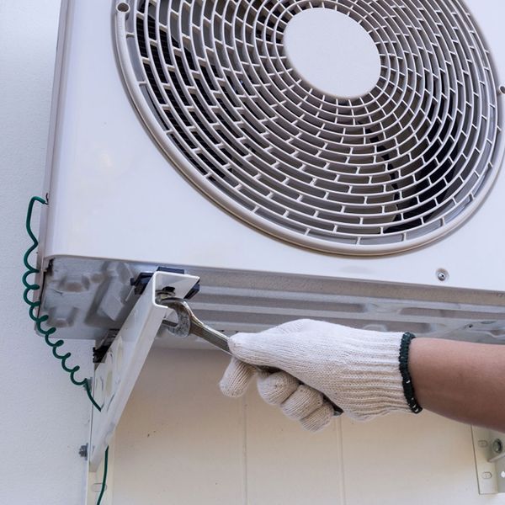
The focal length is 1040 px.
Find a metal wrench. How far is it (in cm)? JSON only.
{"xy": [206, 332], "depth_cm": 108.4}
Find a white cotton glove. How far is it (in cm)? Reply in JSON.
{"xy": [321, 371], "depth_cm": 105.5}
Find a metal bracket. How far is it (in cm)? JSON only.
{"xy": [130, 358], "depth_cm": 107.0}
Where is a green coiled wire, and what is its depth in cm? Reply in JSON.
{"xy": [53, 330], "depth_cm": 120.2}
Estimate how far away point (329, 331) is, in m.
1.08
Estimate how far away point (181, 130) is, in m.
1.11
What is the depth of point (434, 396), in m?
1.01
